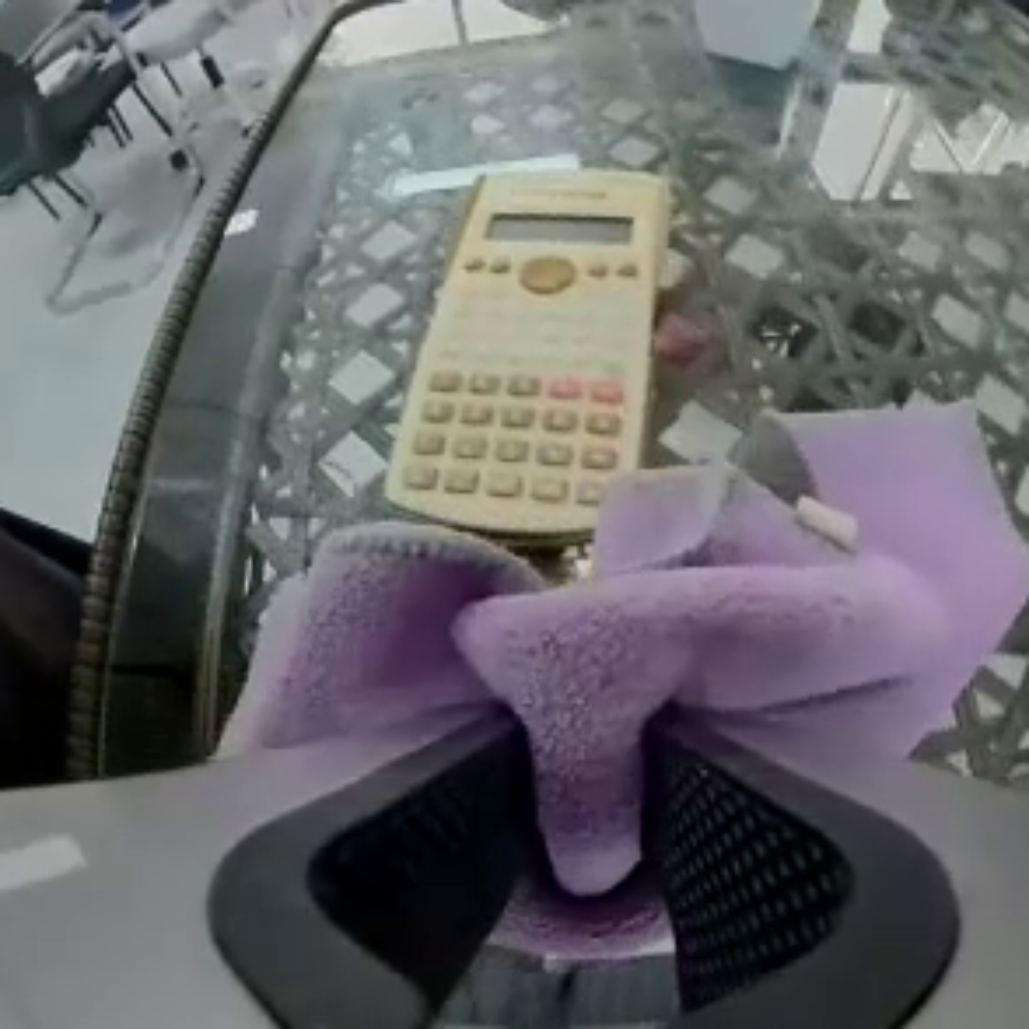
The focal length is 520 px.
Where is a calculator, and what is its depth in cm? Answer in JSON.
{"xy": [533, 348], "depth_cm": 16.1}
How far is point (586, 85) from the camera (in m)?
0.279
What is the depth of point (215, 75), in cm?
133.9
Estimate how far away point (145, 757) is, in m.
0.134
